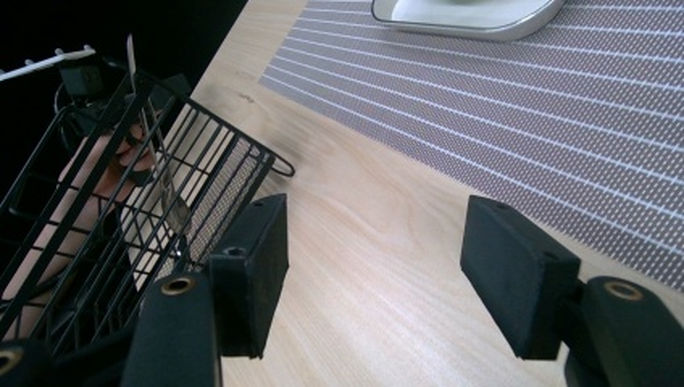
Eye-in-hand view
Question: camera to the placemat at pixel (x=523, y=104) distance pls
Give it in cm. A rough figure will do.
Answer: Approx. 19 cm.

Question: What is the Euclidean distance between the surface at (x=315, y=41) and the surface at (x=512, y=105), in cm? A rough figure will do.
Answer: Approx. 23 cm.

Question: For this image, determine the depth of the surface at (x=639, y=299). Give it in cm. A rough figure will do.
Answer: Approx. 6 cm.

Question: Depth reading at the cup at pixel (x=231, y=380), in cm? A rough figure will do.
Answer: I'd need a view that shows the cup, and this one doesn't.

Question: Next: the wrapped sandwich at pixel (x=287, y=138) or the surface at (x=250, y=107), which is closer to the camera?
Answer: I don't see a wrapped sandwich.

